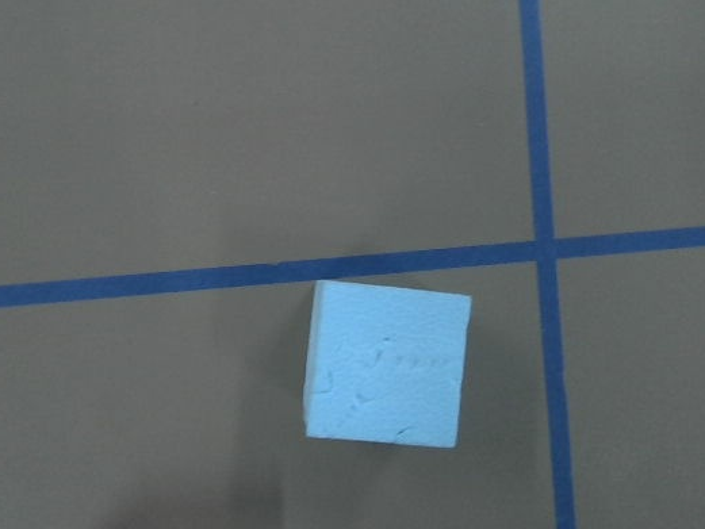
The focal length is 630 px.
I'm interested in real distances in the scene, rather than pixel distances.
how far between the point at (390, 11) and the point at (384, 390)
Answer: About 18.1 centimeters.
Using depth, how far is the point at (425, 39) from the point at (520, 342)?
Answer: About 15.5 centimeters.
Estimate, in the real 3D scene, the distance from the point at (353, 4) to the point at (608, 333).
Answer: About 20.3 centimeters.
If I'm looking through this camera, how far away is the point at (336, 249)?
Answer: About 30.1 centimeters.
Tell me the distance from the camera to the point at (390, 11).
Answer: About 30.3 centimeters.
